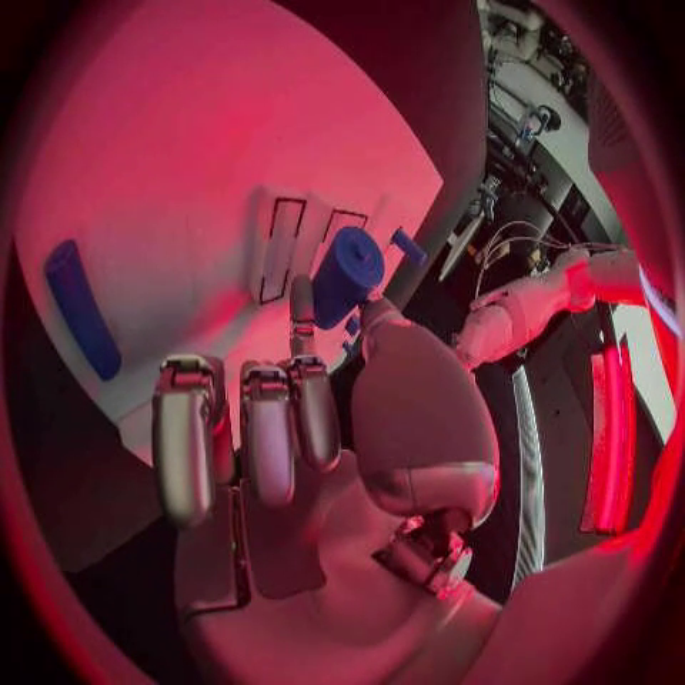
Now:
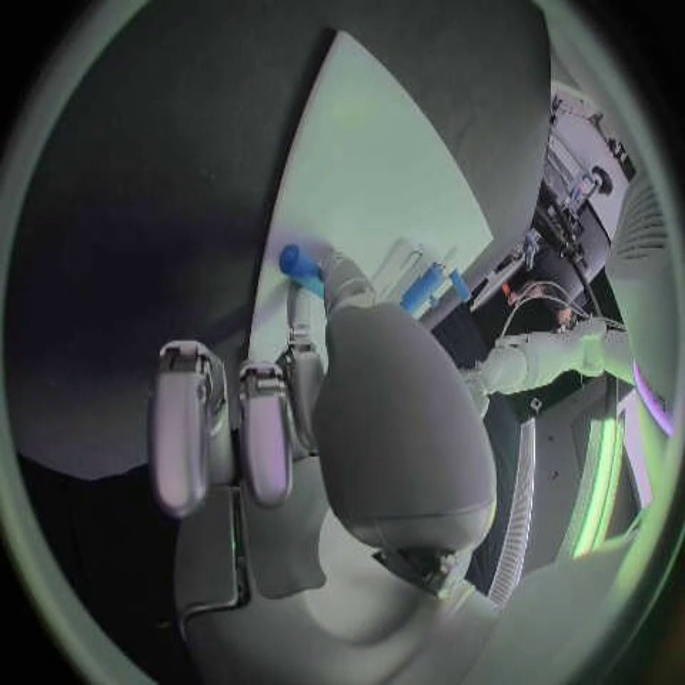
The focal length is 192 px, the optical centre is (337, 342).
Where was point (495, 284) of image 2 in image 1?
[459, 248]
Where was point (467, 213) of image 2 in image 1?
[386, 131]
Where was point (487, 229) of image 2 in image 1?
[431, 165]
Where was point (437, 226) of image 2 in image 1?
[332, 155]
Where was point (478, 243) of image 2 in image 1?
[424, 188]
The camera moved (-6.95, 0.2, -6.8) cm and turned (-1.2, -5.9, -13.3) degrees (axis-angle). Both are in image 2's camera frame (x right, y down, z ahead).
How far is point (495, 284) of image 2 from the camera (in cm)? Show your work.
Same point in image 1: (459, 248)
Lens distortion: too large to triangulate
Estimated depth ≈ 128.3 cm
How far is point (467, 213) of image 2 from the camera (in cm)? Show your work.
Same point in image 1: (386, 131)
Lens distortion: too large to triangulate
Estimated depth ≈ 16.4 cm
